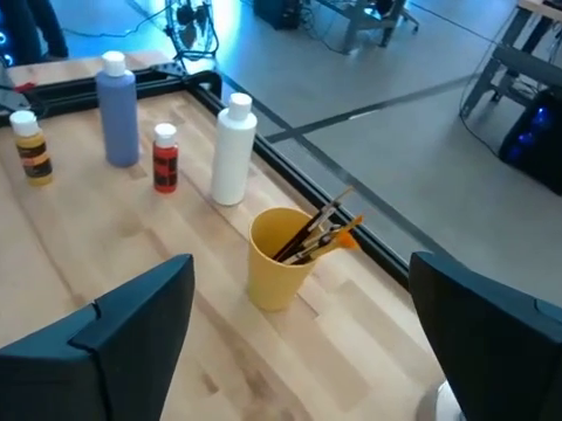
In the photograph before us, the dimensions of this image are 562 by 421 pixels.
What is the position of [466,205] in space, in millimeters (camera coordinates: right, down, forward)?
(1014, -29, 2088)

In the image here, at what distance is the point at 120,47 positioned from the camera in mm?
2514

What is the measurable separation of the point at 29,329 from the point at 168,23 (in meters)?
2.23

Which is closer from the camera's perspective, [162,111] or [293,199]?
[293,199]

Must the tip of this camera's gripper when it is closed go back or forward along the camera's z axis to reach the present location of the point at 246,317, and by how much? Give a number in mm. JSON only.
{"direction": "forward", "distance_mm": 325}

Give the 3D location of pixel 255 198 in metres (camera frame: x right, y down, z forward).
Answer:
(-0.038, -0.019, 0.576)

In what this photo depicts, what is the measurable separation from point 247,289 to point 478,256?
5.530 feet

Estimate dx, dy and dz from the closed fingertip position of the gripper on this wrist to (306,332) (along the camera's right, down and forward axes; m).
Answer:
(0.020, 0.122, 0.327)

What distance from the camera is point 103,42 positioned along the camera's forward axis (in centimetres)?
251.6

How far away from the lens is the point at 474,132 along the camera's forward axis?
8.828 ft

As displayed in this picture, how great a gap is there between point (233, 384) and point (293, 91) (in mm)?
2455

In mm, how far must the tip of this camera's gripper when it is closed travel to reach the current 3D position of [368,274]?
425

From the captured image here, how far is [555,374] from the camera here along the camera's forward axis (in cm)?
6.1

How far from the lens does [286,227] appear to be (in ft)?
1.41

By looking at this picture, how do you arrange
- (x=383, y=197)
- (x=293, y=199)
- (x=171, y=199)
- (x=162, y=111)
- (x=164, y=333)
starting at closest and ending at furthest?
(x=164, y=333) → (x=171, y=199) → (x=293, y=199) → (x=162, y=111) → (x=383, y=197)

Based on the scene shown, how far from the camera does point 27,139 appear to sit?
0.46m

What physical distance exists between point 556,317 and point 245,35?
3.46m

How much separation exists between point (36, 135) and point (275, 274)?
35.2 cm

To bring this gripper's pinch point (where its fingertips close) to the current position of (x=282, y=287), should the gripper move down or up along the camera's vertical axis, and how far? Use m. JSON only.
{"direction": "down", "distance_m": 0.063}

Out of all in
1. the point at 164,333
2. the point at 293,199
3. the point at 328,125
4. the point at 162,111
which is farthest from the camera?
the point at 328,125

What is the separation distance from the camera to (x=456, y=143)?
254.1cm

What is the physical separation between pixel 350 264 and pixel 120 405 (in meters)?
0.47

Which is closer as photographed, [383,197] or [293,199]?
[293,199]

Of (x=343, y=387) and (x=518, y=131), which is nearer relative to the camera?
(x=343, y=387)

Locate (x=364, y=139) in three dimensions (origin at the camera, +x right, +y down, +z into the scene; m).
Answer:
(0.518, -0.439, 2.363)

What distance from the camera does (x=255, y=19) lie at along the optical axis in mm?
3484

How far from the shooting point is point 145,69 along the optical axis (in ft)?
2.45
